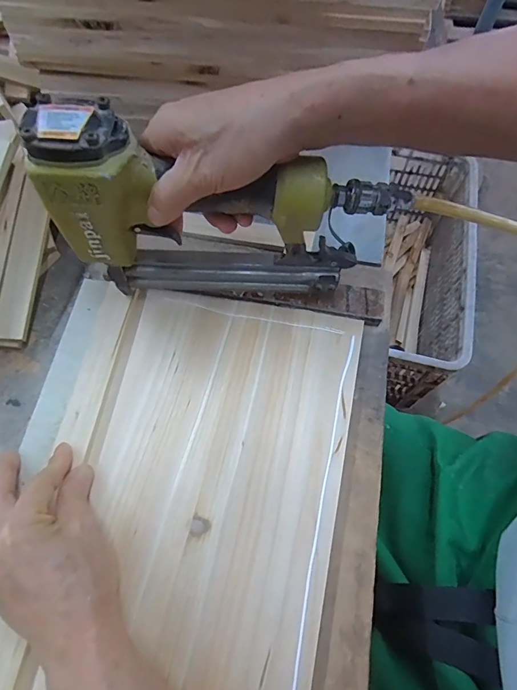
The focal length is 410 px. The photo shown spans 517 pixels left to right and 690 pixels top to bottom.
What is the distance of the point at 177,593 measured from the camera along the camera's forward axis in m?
0.29

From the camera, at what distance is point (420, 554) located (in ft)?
1.26

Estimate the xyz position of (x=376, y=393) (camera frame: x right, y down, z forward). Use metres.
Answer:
(0.108, 0.044, 0.371)

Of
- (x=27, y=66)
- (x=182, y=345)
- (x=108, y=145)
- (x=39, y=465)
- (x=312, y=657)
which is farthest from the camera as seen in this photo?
(x=27, y=66)

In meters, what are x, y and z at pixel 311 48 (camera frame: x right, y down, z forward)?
(0.053, -0.297, 0.409)

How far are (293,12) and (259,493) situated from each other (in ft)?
1.43

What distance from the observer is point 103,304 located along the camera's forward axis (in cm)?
39.2

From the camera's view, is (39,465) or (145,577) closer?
(145,577)

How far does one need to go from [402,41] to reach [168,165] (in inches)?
11.44

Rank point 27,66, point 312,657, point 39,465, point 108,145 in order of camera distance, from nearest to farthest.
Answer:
point 108,145, point 312,657, point 39,465, point 27,66

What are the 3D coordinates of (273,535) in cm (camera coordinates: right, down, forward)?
(1.2, 14.7, 31.5)

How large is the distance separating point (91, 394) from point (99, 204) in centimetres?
16.7

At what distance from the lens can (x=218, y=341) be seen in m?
0.39

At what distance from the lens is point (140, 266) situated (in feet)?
1.17

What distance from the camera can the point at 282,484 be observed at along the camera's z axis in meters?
0.33

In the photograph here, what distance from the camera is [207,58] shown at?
0.43m

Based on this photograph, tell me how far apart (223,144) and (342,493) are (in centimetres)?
27.1

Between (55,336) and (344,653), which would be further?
(55,336)

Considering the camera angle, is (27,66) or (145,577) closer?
(145,577)

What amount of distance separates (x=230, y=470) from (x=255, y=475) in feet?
0.07

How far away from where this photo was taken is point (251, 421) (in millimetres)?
352

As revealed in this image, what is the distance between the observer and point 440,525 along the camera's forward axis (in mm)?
380

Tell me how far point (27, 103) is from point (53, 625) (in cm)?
59.1
